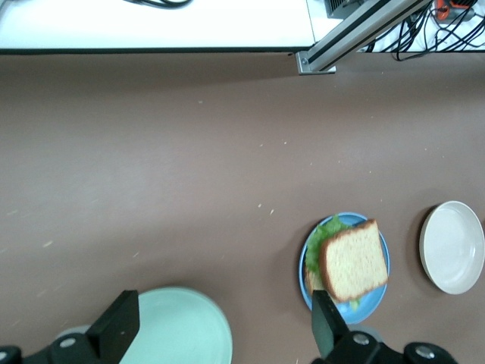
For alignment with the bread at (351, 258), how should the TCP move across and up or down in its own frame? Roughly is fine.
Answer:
Right by 19 centimeters, down by 9 centimeters.
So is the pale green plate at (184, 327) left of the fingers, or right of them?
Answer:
Left.
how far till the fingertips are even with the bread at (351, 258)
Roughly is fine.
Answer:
32 centimeters.
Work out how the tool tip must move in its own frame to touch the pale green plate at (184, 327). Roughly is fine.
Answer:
Left by 8 centimeters, down by 17 centimeters, forward by 25 centimeters.
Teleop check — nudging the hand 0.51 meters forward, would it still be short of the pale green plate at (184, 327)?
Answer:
Nope.
